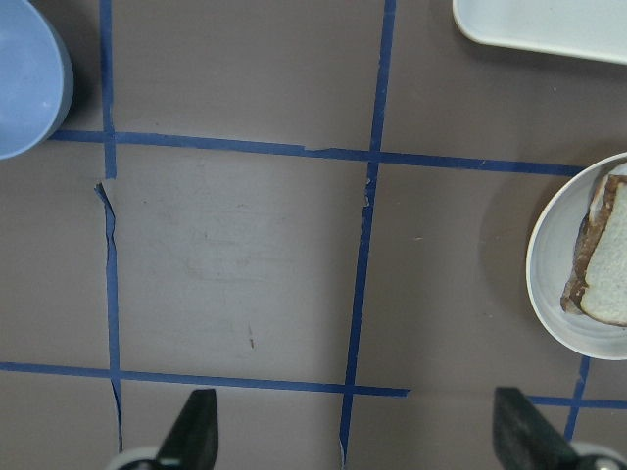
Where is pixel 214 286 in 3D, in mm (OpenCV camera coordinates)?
(-102, 52, 447)

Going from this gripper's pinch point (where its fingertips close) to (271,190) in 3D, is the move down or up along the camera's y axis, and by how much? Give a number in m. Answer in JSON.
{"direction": "up", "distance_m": 0.100}

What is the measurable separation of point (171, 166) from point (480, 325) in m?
0.339

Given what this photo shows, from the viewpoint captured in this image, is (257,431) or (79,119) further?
(257,431)

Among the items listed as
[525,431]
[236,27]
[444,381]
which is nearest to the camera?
[525,431]

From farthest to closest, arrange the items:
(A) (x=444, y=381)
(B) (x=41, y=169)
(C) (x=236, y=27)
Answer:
(A) (x=444, y=381), (B) (x=41, y=169), (C) (x=236, y=27)

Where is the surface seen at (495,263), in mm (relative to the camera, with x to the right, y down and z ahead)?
(174, 29, 443)

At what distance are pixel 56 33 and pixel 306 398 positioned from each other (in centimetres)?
40.4

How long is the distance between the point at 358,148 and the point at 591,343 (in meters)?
0.300

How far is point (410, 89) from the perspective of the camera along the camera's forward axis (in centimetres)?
40.4

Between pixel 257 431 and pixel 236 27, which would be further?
pixel 257 431

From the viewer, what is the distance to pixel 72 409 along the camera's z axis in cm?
47.8

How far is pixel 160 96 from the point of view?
0.405 m

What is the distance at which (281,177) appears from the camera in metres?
0.422

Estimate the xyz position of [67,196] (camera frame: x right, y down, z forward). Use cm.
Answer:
(-23.5, -3.6, 42.5)

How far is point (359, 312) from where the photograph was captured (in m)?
0.454

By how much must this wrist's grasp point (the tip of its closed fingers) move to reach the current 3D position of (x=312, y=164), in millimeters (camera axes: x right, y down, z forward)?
(-17, -124, 259)

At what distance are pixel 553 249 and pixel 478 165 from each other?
10.9cm

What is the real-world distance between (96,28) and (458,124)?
1.081 feet

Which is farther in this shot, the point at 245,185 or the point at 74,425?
the point at 74,425

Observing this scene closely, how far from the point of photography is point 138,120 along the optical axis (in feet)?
1.344

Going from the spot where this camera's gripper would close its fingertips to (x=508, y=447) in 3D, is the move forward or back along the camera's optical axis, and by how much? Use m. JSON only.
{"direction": "back", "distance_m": 0.027}

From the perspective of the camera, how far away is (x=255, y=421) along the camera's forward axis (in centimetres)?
48.2

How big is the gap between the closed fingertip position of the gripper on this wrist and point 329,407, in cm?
34.2

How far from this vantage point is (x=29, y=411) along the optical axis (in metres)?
0.479

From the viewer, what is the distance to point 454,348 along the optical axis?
464 mm

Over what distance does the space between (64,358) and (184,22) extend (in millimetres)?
352
